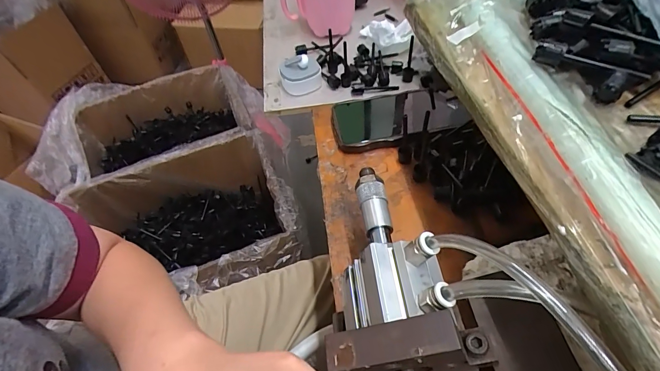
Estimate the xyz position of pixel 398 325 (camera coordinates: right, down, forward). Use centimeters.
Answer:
(3.6, 7.4, 18.6)

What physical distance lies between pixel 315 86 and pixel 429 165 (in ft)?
0.644

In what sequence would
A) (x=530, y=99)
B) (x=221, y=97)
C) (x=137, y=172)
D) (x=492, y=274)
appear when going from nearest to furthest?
(x=492, y=274)
(x=530, y=99)
(x=137, y=172)
(x=221, y=97)

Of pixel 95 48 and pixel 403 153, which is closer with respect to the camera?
pixel 403 153

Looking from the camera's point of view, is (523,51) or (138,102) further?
(138,102)

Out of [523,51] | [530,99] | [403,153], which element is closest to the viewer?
[530,99]

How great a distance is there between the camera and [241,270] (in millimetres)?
625

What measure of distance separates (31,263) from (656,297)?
34.1 centimetres

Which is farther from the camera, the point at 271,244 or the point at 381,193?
the point at 271,244

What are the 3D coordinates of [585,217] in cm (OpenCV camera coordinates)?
(12.2, 1.5, 16.7)

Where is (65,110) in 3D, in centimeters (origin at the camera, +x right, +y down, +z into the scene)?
(-63.2, -17.9, 83.4)

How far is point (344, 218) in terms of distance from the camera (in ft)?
1.142

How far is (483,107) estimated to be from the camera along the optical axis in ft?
0.760

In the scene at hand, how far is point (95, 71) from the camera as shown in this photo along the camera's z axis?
1.614 m

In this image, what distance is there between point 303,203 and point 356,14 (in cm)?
57.4

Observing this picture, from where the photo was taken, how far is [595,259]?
15.8 centimetres

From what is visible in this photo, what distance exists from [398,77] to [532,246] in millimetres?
295

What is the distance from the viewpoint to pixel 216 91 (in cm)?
102.7

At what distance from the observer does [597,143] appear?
179 millimetres

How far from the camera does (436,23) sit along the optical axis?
0.958 ft

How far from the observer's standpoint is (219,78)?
0.995m

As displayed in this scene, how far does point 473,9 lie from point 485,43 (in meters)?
0.047

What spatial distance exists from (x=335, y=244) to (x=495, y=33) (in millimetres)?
217
